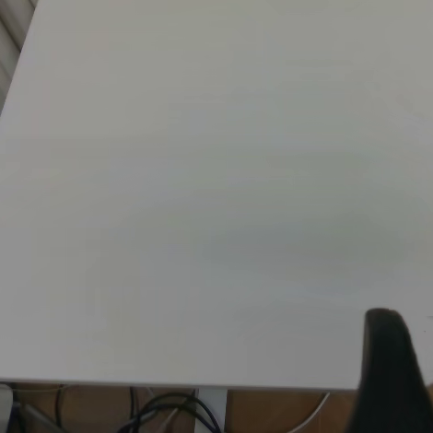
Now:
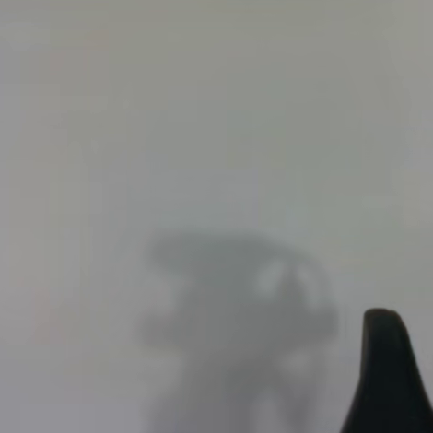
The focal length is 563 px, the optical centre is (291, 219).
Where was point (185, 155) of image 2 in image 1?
[237, 120]
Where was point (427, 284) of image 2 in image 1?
out of view
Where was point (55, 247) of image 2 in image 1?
[113, 190]
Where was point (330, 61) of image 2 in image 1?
[367, 53]
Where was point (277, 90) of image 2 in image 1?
[320, 74]
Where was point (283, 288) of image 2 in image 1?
[326, 233]
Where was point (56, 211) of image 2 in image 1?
[118, 162]
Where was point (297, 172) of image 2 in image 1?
[338, 135]
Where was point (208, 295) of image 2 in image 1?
[252, 236]
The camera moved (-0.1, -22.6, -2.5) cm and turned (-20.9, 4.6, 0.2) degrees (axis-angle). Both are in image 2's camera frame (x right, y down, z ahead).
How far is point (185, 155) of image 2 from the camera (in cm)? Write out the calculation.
Match in image 1: (237, 120)
Lens distortion: small
With the camera's turn undone = (237, 120) rotated by (20.9, -4.6, -0.2) degrees = (178, -120)
Parallax in y = -120 - 155 = -275 px
Pixels from centre = -120 - 219 = -339 px
Depth = (focal length * move down - pixels from centre * move ahead) / parallax = (563 * (-22.6) - (-339) * (-2.5)) / (-275) = (-12723.8 - 847.5) / (-275) = -13571.3 / (-275) = 49.4 cm
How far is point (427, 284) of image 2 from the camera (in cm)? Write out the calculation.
Match in image 1: out of view, so can't triangulate
Depth ~ 50.4 cm
